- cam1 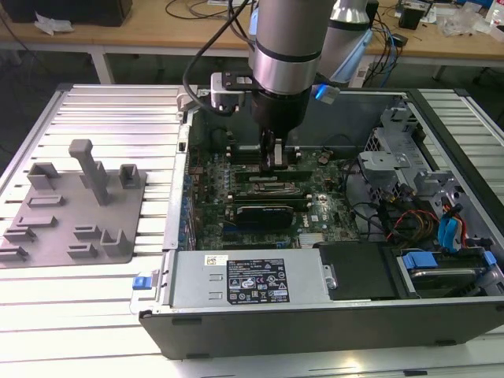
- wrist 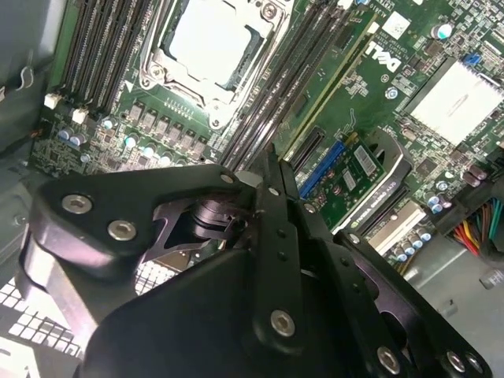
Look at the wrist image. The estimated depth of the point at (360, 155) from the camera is 196 mm.
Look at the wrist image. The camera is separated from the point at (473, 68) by 199 mm.
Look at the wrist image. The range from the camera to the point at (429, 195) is 244 mm.
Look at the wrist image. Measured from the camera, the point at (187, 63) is 205 mm away.
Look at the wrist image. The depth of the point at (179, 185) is 99 mm.
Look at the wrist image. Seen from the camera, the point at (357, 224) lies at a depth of 184 mm.
